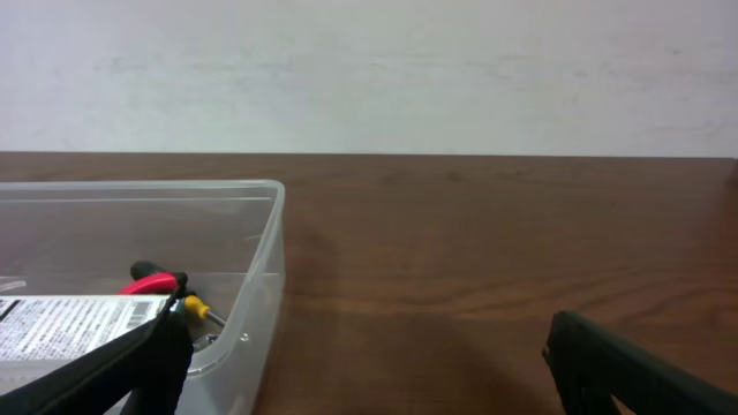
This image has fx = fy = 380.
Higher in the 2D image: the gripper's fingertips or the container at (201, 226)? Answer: In the 2D image, the container at (201, 226) appears higher than the gripper's fingertips.
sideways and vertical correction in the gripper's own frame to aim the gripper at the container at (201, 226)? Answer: It's 15.5 cm left and 9.0 cm down in the gripper's frame.
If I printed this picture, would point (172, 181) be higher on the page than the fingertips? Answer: Yep.
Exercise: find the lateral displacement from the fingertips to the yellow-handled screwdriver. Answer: Maybe 14.3 cm left.
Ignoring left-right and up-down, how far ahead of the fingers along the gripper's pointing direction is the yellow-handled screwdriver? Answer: Around 17.6 cm forward.
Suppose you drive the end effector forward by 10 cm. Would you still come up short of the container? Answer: Yep
